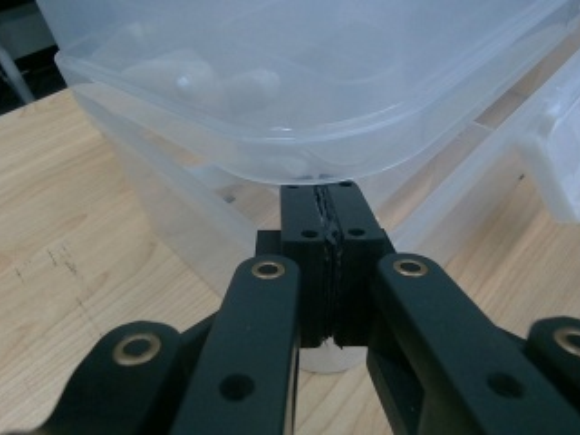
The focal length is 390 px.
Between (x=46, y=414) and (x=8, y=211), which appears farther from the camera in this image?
(x=8, y=211)

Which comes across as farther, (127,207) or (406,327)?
(127,207)

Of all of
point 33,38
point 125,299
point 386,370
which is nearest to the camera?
point 386,370

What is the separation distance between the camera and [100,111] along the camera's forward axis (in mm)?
182

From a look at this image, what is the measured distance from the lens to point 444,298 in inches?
2.68

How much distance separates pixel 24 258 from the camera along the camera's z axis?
25.2 centimetres

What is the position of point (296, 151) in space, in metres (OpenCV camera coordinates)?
(0.002, -0.020, 0.120)

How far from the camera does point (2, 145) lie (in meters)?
0.335

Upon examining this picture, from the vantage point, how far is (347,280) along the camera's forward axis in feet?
0.284

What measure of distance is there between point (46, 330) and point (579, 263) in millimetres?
307

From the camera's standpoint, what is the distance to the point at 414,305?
0.218ft

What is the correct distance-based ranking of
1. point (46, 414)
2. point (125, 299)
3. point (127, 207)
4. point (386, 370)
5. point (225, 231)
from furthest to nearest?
point (127, 207) → point (125, 299) → point (46, 414) → point (225, 231) → point (386, 370)

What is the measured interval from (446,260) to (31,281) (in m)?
0.252

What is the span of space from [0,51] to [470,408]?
1.731 m

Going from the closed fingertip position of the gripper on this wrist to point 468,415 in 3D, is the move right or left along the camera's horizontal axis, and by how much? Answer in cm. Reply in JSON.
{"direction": "right", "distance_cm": 1.7}

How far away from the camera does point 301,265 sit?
8.6 cm

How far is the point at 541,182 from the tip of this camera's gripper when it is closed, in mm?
133

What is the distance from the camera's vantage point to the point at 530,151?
0.173 meters

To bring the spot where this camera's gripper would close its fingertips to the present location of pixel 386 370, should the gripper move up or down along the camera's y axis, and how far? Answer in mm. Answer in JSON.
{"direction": "down", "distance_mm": 36}

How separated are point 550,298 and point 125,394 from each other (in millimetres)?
234

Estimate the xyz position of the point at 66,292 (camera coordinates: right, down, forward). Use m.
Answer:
(-0.134, 0.045, 0.233)

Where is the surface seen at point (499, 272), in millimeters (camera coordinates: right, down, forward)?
(121, 32, 228)

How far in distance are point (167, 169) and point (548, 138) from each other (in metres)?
0.161

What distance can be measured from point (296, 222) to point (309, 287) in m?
0.015

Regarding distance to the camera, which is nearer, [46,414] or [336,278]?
[336,278]

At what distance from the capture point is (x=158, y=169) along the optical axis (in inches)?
5.89

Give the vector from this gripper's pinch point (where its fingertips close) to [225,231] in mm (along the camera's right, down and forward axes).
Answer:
(-25, 9, 19)
